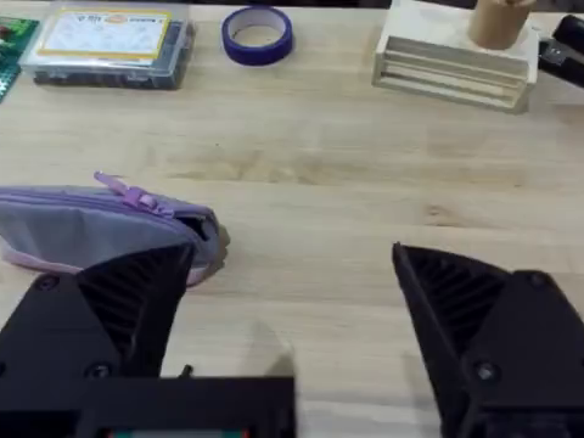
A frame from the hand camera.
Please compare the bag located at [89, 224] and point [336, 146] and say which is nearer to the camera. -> The bag located at [89, 224].
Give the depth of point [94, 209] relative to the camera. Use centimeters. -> 37.7 cm.
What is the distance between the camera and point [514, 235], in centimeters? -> 46.4 cm.
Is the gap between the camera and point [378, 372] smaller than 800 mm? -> Yes.
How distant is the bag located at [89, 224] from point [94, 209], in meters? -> 0.016 m.
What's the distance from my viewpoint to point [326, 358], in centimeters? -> 41.0 cm.
